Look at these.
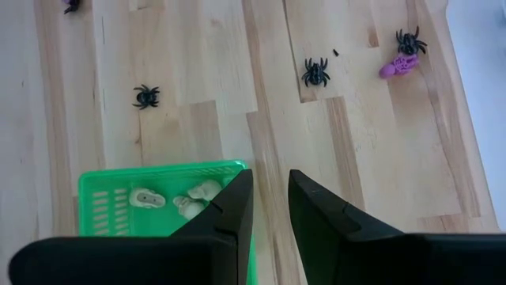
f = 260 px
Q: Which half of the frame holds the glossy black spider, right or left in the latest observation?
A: left
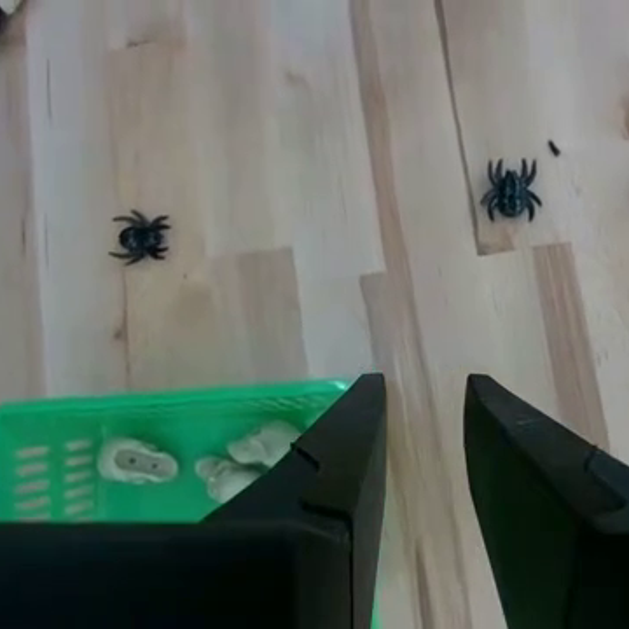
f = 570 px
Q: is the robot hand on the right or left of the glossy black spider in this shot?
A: left
